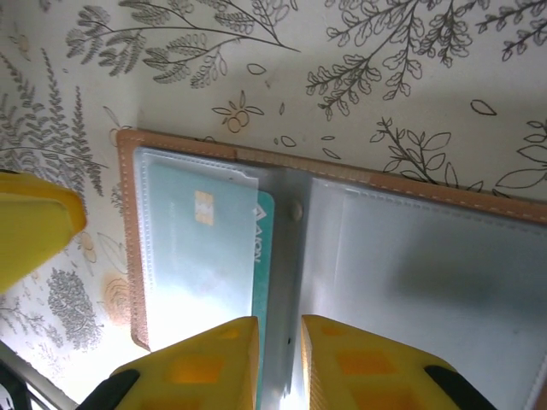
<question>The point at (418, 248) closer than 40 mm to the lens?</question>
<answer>No.</answer>
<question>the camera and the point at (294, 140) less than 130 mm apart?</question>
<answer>Yes.</answer>
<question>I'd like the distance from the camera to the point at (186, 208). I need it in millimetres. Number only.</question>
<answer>118</answer>
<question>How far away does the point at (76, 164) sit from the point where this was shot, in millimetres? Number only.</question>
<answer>162</answer>
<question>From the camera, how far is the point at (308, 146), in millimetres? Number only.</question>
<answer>98</answer>
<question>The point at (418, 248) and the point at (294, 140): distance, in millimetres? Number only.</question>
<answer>46</answer>
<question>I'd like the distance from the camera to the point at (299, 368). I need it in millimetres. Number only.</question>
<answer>119</answer>
